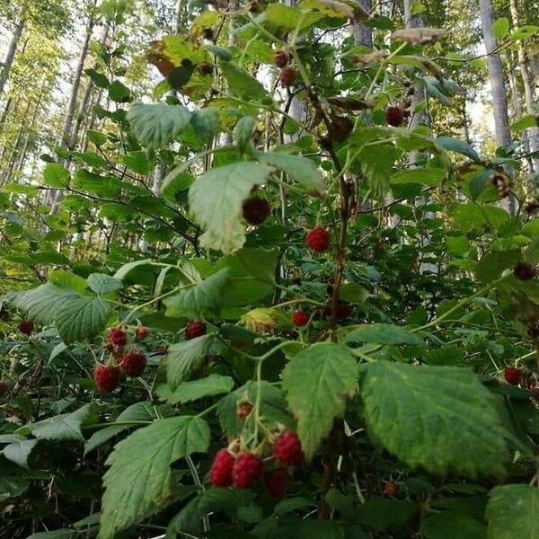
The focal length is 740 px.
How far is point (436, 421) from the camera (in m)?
0.298
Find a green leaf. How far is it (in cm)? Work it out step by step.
Position in the image: (433, 419)
Opposite edges: (361, 379), (507, 456)
Size in pixels = √((507 − 361)² + (456 − 379)²) = 165 px
Real size ≈ 6.7 cm
Depth = focal length × real size / size in pixels = 740 × 6.7 / 165 = 30.0 cm
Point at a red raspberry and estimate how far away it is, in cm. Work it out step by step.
Position in the image: (246, 470)
Opposite edges: (237, 488), (253, 454)
Size in pixels = √((253 − 237)² + (488 − 454)²) = 38 px
Real size ≈ 1.6 cm
Depth = focal length × real size / size in pixels = 740 × 1.6 / 38 = 31.2 cm
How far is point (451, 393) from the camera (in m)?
0.309
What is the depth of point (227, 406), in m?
0.367
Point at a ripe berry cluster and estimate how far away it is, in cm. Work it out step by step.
Position in the image: (258, 466)
Opposite edges: (209, 477), (302, 456)
Size in pixels = √((302 − 209)² + (477 − 456)²) = 95 px
Real size ≈ 4.1 cm
Depth = focal length × real size / size in pixels = 740 × 4.1 / 95 = 31.9 cm
